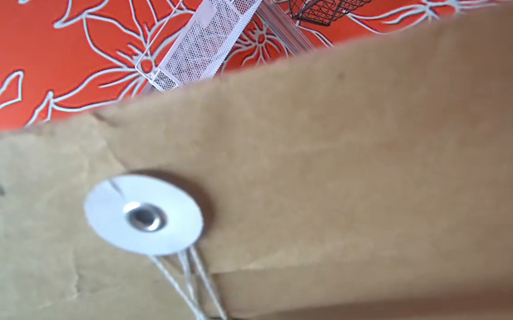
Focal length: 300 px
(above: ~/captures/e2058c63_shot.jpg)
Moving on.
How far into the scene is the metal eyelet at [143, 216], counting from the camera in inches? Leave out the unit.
2.8
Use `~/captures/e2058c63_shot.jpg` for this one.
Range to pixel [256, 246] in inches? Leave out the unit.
3.2
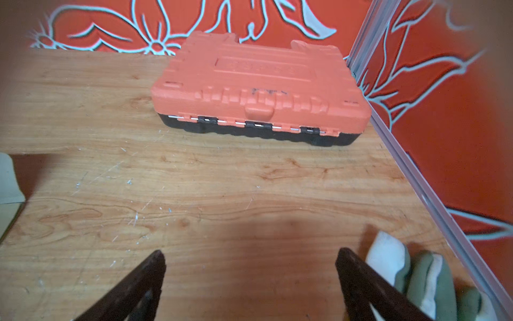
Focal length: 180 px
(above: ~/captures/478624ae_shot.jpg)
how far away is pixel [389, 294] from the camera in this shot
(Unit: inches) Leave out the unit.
2.5
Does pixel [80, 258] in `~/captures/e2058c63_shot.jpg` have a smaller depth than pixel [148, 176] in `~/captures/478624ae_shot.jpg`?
yes
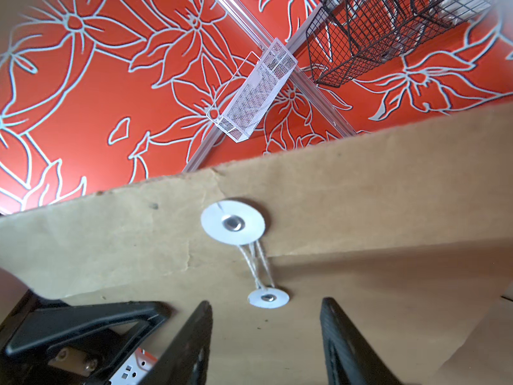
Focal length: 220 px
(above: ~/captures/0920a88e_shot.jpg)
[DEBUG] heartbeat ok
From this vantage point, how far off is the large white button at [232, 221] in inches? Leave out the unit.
3.7
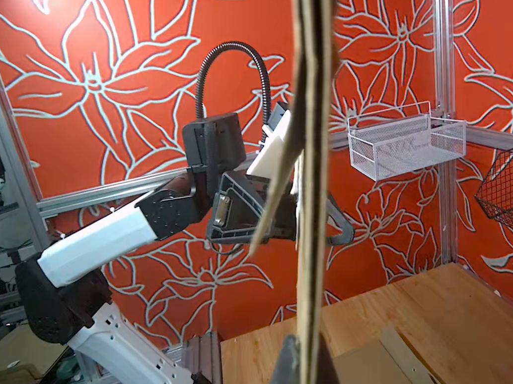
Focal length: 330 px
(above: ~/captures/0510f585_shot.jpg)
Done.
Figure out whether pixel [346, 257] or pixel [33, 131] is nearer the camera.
pixel [33, 131]
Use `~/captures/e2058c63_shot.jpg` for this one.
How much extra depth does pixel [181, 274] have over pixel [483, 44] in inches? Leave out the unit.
1.5
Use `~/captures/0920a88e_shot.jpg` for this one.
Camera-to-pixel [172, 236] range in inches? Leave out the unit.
4.2
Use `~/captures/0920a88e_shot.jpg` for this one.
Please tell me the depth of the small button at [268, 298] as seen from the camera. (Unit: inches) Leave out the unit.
5.1
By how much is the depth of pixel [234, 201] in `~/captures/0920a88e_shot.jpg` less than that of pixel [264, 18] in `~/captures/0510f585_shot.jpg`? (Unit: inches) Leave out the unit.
25.7
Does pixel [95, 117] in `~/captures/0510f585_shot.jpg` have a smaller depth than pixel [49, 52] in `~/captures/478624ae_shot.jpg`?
no
